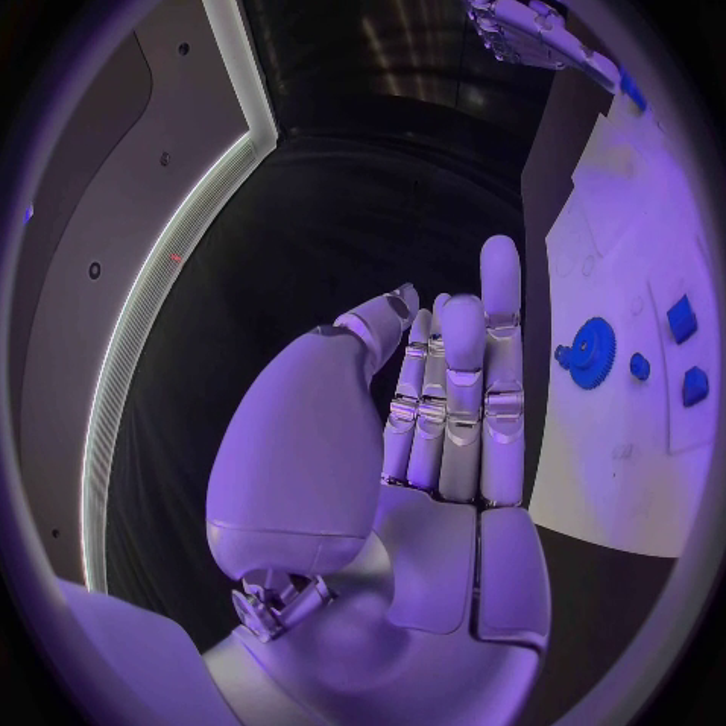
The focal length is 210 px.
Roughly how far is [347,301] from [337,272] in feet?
0.336

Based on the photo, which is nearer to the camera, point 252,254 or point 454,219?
point 454,219

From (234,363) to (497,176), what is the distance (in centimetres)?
128.7

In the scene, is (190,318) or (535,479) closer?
(535,479)

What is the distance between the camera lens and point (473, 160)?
72.3 cm

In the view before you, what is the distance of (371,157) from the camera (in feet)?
2.688

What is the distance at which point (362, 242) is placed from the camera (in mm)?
695

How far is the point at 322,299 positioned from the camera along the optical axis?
672 millimetres

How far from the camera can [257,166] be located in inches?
41.43

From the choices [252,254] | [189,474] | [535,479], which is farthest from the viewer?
[252,254]

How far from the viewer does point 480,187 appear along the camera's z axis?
677mm

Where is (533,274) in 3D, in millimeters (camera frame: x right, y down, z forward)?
(338, -142, 315)

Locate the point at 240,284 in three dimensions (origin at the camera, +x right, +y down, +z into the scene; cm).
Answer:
(-52.7, -27.0, 78.6)

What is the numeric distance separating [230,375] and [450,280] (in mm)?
816

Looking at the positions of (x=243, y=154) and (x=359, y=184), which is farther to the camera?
(x=243, y=154)

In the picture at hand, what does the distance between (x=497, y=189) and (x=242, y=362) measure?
118.5 cm

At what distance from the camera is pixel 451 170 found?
0.720m

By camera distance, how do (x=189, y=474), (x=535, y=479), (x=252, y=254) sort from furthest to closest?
(x=252, y=254)
(x=189, y=474)
(x=535, y=479)

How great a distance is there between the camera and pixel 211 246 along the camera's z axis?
93.4 centimetres

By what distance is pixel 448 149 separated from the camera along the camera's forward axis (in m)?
0.768

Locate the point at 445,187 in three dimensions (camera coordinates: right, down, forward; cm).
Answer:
(33.6, -57.6, 69.7)

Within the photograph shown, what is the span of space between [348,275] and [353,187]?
1.278 feet

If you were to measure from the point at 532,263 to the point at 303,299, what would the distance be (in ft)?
2.178
